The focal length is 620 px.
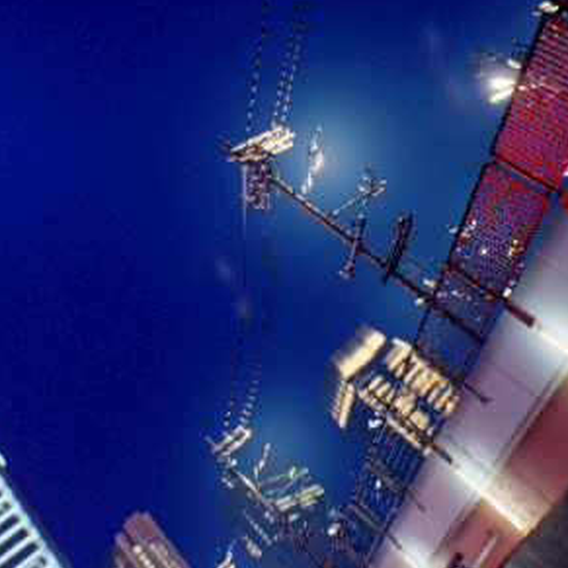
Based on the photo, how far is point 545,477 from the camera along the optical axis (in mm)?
12466

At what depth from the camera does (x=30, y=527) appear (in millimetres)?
75814

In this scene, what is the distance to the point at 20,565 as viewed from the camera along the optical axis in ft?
241

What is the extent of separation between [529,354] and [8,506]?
78.0 m

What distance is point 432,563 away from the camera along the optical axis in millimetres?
17452

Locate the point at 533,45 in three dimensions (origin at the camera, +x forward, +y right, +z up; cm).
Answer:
(789, 342, 327)

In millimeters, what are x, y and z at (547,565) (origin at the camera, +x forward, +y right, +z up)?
(15035, 6110, -6243)

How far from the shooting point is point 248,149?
1621 centimetres

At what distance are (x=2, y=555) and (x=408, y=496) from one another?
69797mm

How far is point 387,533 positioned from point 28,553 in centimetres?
6679

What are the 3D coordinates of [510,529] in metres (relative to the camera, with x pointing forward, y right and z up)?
(14.18, 4.98, -5.16)

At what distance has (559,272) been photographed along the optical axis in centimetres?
969

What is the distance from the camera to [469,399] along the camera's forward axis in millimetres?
12909

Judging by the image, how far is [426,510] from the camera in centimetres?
1631

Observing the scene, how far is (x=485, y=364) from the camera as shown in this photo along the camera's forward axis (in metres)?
12.0
